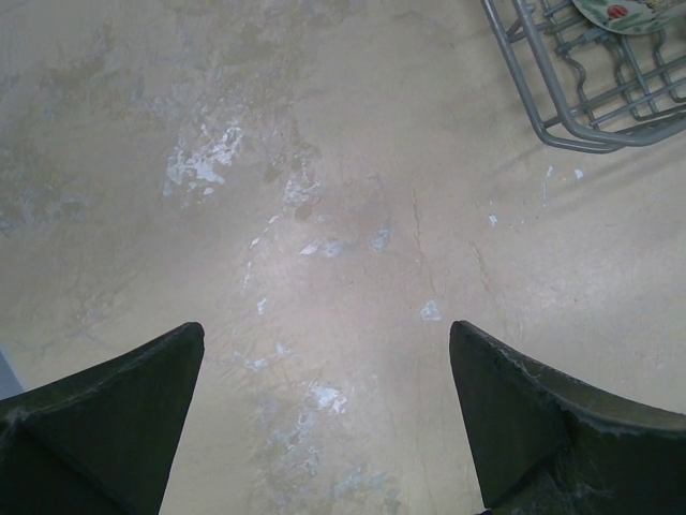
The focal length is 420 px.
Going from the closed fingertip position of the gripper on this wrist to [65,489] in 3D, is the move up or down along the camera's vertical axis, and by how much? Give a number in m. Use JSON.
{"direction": "down", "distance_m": 0.017}

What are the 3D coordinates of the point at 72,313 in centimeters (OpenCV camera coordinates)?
(-22.7, 4.3, 34.0)

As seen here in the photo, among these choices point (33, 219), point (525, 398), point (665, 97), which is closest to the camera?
point (525, 398)

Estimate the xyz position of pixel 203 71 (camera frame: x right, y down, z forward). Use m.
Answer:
(-0.109, -0.142, 0.310)

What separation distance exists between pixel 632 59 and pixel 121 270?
1.358ft

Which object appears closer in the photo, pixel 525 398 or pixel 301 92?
pixel 525 398

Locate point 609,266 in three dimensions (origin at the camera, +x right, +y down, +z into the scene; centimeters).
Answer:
(20.2, 0.4, 31.9)

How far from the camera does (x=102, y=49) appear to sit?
0.310 meters

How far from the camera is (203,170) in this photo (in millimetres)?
320

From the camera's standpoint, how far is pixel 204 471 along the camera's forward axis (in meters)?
0.355

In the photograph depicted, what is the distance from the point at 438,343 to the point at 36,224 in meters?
0.336

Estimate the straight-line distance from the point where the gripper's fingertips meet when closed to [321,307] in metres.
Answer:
0.184

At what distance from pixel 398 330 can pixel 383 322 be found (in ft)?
0.045

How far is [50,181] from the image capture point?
32.5cm

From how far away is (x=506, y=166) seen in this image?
0.312 m

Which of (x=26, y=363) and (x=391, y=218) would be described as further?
(x=26, y=363)

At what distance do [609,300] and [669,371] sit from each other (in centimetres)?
7.8

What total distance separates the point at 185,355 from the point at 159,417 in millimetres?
23

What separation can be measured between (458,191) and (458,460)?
221 millimetres

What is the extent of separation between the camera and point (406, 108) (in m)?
0.309

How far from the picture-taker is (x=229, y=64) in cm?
30.9

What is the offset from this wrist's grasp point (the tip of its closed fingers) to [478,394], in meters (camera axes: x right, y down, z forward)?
(0.045, 0.012, -0.032)

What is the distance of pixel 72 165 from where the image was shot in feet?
1.060

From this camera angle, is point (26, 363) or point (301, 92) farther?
point (26, 363)

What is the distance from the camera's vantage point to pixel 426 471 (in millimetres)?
348

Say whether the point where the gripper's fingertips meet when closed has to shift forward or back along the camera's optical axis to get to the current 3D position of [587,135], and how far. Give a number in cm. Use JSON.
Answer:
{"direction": "forward", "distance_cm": 6.9}

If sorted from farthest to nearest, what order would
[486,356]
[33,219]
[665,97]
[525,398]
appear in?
[33,219] > [665,97] > [486,356] > [525,398]
